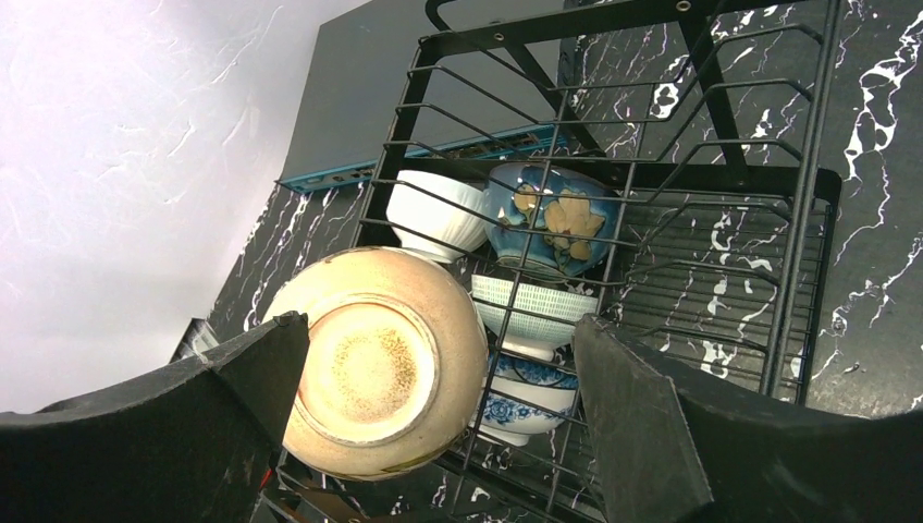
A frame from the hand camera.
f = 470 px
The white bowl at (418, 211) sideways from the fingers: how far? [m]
0.029 to the left
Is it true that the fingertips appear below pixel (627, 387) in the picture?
nope
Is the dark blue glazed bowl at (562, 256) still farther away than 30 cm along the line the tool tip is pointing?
nope
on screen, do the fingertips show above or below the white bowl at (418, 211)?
below
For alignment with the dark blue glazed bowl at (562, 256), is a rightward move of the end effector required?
yep
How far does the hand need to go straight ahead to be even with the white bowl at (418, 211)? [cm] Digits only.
23.7
